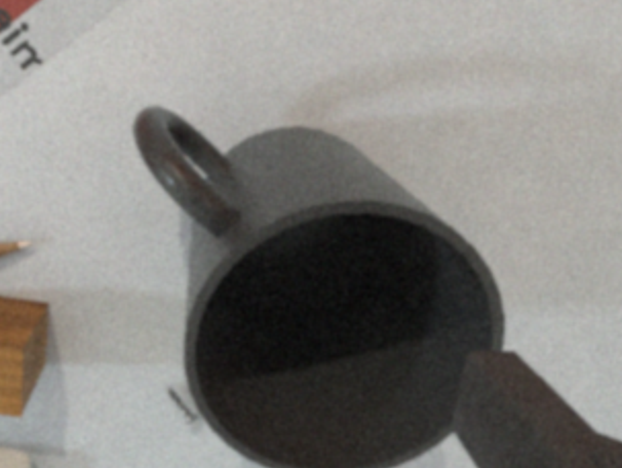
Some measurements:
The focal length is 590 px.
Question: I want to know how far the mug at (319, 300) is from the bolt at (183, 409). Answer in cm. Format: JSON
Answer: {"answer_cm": 8.4}

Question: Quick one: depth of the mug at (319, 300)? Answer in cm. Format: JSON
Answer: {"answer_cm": 26.8}

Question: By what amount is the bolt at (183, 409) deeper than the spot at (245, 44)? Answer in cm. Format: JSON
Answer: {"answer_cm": 4.1}

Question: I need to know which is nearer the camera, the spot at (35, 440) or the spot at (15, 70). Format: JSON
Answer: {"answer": "spot at (15, 70)"}

